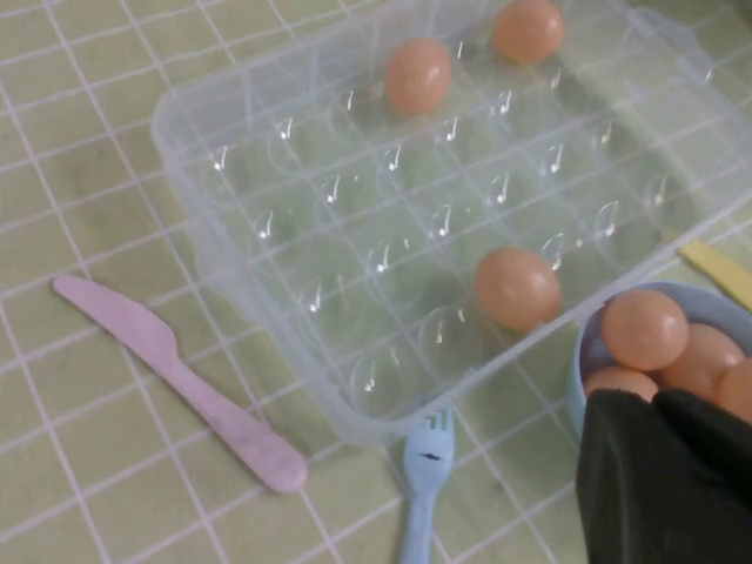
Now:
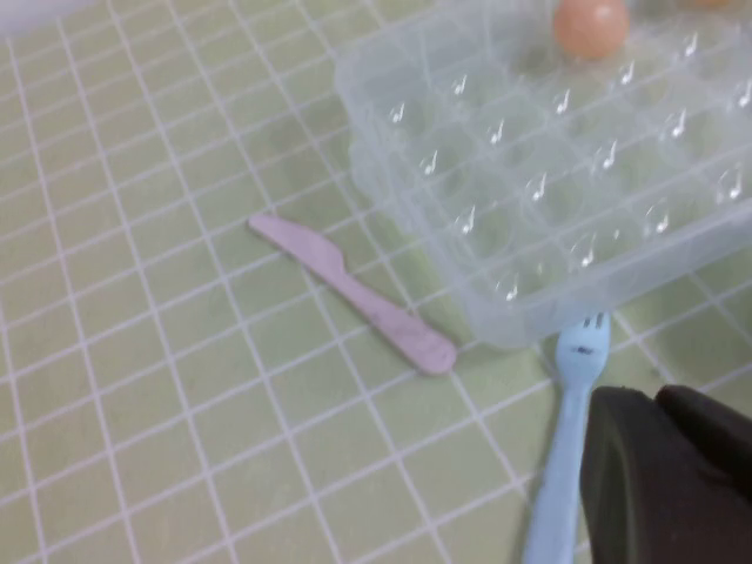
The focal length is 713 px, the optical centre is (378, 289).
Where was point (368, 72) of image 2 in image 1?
[206, 115]
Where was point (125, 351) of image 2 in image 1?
out of view
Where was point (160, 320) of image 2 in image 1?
out of view
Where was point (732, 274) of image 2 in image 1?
[565, 379]
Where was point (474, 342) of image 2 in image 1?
[323, 450]
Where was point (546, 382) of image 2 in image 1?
[398, 499]
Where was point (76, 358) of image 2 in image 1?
out of view
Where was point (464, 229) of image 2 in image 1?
[312, 309]
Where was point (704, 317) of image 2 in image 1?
[541, 425]
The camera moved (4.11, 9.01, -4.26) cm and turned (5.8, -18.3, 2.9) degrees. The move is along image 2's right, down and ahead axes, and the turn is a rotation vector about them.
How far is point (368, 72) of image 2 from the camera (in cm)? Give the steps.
In image 1: (206, 115)
Lens distortion: small
Without the rotation = (206, 115) rotated by (-5.8, 18.3, -2.9) degrees = (432, 197)
Disparity in y = 197 - 72 = 125 px
Pixels from centre = 197 - 289 = -92 px
Depth = (focal length * move down - pixels from centre * move ahead) / disparity = (713 * 9.01 - (-92) * (-4.26)) / 125 = (6424.13 - 391.92) / 125 = 6032.21 / 125 = 48.3 cm
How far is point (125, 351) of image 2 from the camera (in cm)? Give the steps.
In image 1: out of view, so can't triangulate
Depth: about 44.4 cm
